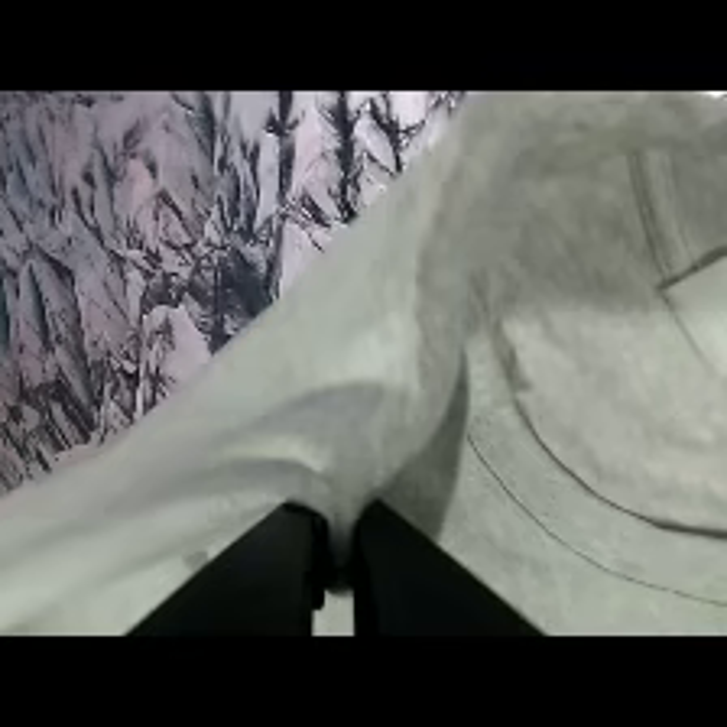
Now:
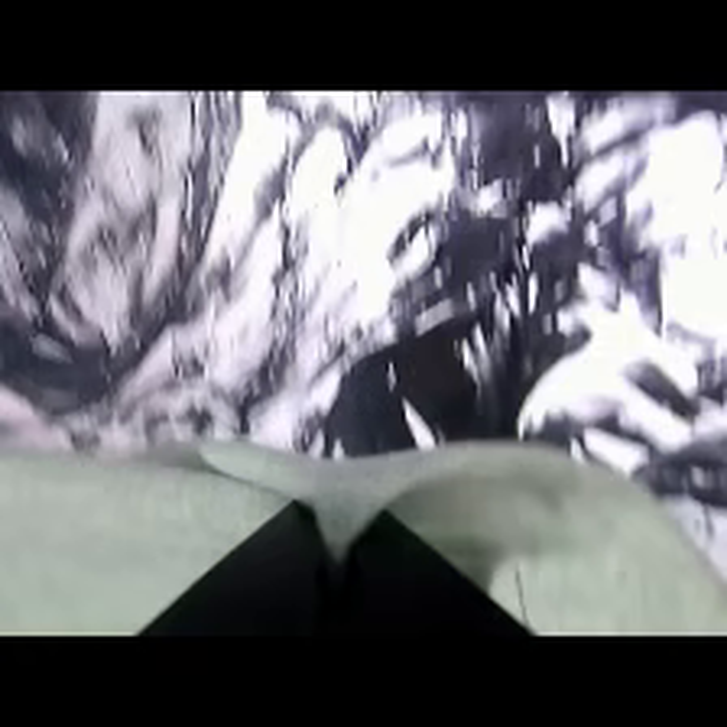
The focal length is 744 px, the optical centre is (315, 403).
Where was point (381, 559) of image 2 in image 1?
on the gripper
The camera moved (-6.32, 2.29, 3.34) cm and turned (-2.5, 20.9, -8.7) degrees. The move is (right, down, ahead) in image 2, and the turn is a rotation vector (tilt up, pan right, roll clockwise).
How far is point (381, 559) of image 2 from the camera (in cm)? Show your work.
Match in image 1: it moves with the camera, so can't triangulate
Depth by eye ~ 12.3 cm
